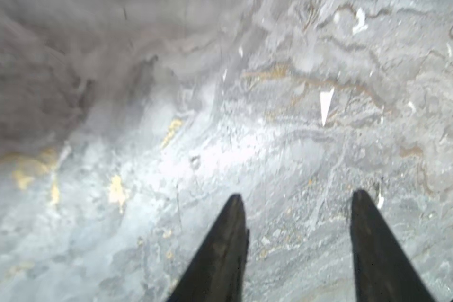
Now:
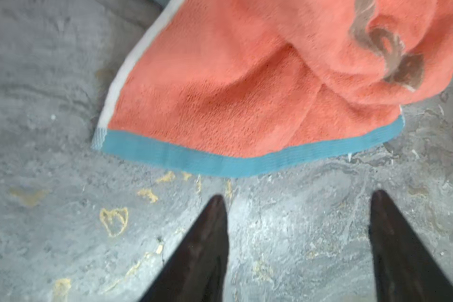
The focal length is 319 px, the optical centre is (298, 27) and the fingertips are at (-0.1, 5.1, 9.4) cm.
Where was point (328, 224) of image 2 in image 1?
[289, 211]
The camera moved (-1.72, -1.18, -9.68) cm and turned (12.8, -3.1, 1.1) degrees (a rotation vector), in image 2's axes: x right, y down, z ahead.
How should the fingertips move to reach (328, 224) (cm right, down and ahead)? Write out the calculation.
In image 1: (289, 211)
Lens distortion: small
With the camera's turn undone = (289, 211) rotated by (-12.8, 3.1, -1.1) degrees = (311, 322)
Disparity in y = 322 − 224 = 98 px
Pixels from centre = 322 − 27 = 295 px
Depth = (focal length × move down − pixels from centre × move ahead) ÷ disparity = (319 × (-1.18) − 295 × (-9.68)) ÷ 98 = (-376.42 − (-2855.6)) ÷ 98 = 2479.18 ÷ 98 = 25.3 cm
Right of the camera ≈ 2.4 cm
Down from the camera ≈ 14.6 cm
Offset = (right, down, depth) − fingertips = (2.4, 14.6, 25.3) − (-0.1, 5.1, 9.4) = (2.5, 9.5, 15.9) cm
Between the fingers? no
